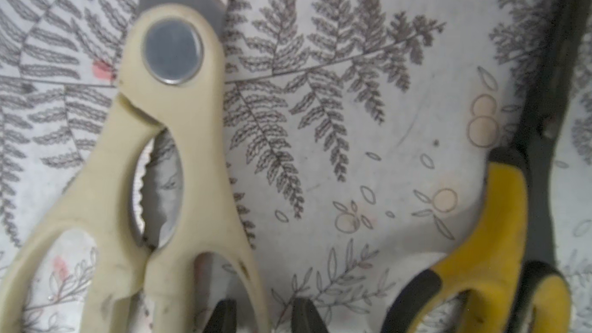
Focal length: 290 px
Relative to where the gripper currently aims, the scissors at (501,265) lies 7.3 centimeters to the right and 1.8 centimeters up.
